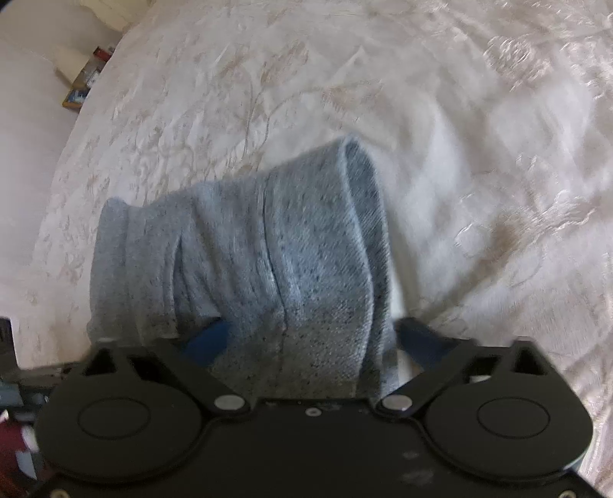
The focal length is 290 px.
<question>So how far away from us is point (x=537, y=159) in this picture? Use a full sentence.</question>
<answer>From the viewpoint of this photo, point (x=537, y=159) is 11.5 centimetres away.</answer>
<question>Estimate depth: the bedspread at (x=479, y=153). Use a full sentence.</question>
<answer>The bedspread at (x=479, y=153) appears at a camera distance of 13.2 centimetres.</answer>
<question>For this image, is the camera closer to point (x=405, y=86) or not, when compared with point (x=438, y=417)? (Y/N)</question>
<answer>N.</answer>
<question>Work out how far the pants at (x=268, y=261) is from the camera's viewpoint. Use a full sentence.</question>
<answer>Measured from the camera, the pants at (x=268, y=261) is 14.0 centimetres away.</answer>
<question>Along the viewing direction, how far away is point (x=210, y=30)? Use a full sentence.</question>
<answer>From the viewpoint of this photo, point (x=210, y=30) is 33.2 centimetres away.</answer>
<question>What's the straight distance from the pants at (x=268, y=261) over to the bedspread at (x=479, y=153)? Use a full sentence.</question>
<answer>Taking depth into account, the pants at (x=268, y=261) and the bedspread at (x=479, y=153) are 12.8 centimetres apart.</answer>
